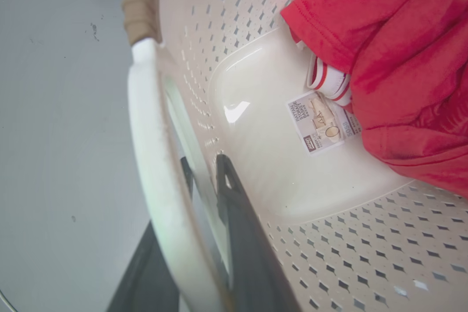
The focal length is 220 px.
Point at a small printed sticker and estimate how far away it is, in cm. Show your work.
Pixel: (325, 124)
Edge pixels: (311, 91), (337, 145)
Span in pixels = sqrt((337 - 311)^2 + (145 - 91)^2) = 60 px
Real span ≈ 7.4 cm
Distance = focal length * real span / span in pixels = 220 * 7.4 / 60 = 27.1 cm
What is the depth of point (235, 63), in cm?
27.8
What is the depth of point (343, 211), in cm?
25.0
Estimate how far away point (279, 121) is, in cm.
27.5
